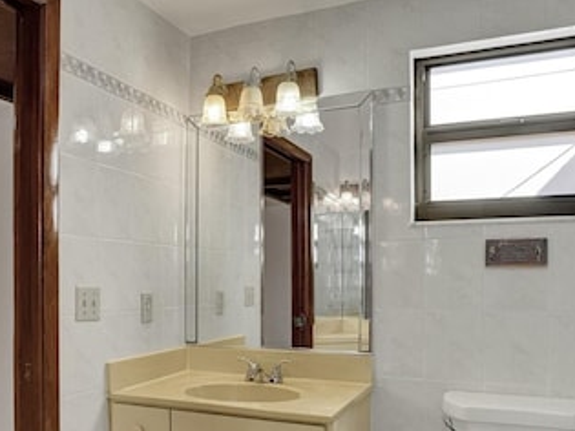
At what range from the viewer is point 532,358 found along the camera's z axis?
2011mm

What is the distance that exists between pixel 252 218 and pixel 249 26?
2.61 ft

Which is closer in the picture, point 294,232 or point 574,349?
point 574,349

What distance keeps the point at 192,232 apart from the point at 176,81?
64cm

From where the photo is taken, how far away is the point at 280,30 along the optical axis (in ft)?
8.11

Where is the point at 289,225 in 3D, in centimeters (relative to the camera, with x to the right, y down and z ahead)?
(0, 5, 237)

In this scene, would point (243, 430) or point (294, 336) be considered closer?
point (243, 430)

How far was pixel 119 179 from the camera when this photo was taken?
2.06 metres

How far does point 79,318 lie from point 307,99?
1.21 metres

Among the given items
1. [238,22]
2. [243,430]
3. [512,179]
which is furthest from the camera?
[238,22]

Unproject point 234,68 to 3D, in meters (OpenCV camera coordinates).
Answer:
(-0.23, -0.61, 2.53)

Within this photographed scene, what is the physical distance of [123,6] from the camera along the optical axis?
2.20m

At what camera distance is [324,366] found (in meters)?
2.23

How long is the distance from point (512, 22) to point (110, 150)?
1.46 m

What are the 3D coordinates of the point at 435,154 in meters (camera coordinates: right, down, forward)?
(0.54, -0.22, 2.25)

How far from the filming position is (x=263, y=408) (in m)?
1.73

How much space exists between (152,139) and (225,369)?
0.98 meters

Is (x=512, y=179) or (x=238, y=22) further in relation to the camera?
(x=238, y=22)

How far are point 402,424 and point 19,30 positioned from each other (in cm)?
185

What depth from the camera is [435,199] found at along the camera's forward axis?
2216 millimetres

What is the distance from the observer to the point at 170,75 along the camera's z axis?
247 centimetres

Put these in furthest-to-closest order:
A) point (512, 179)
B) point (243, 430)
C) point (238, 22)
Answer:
point (238, 22) → point (512, 179) → point (243, 430)

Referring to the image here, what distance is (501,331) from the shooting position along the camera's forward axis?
80.9 inches
